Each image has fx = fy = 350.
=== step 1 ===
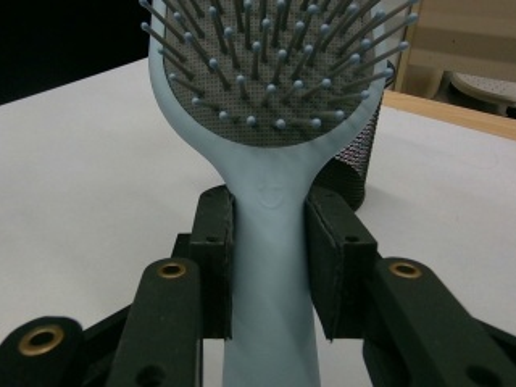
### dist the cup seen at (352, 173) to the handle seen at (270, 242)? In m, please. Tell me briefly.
~0.171 meters

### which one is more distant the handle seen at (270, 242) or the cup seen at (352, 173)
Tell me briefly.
That would be the cup.

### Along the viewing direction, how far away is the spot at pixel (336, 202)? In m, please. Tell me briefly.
0.091 meters or so.

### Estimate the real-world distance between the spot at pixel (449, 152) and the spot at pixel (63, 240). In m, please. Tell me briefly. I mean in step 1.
roughly 0.327 meters

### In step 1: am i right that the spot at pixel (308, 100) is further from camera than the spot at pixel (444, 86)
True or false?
False.

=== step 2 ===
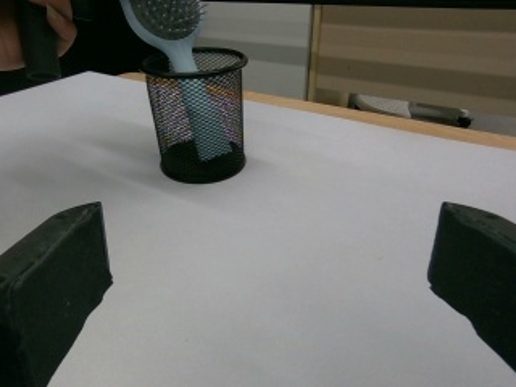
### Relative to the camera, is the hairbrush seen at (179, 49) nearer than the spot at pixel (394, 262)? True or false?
False.

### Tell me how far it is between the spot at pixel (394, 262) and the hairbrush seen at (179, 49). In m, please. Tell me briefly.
Straight line: 0.244 meters.

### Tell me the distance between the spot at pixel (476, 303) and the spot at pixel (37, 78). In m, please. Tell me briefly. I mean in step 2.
Around 0.303 meters, point to point.

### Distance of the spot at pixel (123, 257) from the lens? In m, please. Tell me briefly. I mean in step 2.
I'd say 0.230 meters.

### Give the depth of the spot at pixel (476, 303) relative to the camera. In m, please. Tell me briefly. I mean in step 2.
Estimated at 0.080 meters.

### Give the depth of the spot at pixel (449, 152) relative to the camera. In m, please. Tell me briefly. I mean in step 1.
Looks like 0.323 meters.

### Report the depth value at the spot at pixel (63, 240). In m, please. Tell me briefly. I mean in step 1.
The spot at pixel (63, 240) sits about 0.242 meters away.

